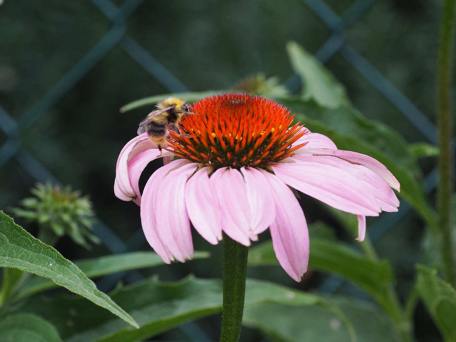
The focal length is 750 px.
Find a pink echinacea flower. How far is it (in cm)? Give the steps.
Position in the image: (246, 180)
Endpoints: (116, 178), (399, 185)
Size in the image = sqrt((399 - 116)^2 + (185 - 178)^2) = 283 px
Actual size: about 7.1 cm
Depth = focal length * actual size / size in the image = 750 * 7.1 / 283 = 18.8 cm
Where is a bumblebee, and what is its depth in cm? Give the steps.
Position in the image: (164, 120)
Endpoints: (148, 136), (184, 100)
Size in the image = sqrt((184 - 148)^2 + (136 - 100)^2) = 51 px
Actual size: about 1.4 cm
Depth = focal length * actual size / size in the image = 750 * 1.4 / 51 = 20.6 cm
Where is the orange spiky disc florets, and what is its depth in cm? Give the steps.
Position in the image: (236, 132)
Endpoints: (169, 133), (306, 131)
Size in the image = sqrt((306 - 169)^2 + (133 - 131)^2) = 137 px
Actual size: about 3.8 cm
Depth = focal length * actual size / size in the image = 750 * 3.8 / 137 = 20.8 cm
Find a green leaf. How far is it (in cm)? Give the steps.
Position in the image: (102, 268)
Endpoints: (16, 295), (207, 253)
Size in the image = sqrt((207 - 16)^2 + (295 - 253)^2) = 196 px
Actual size: about 6.6 cm
Depth = focal length * actual size / size in the image = 750 * 6.6 / 196 = 25.3 cm
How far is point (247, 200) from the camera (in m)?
0.178
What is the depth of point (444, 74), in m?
0.266
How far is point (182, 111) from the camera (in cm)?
21.6
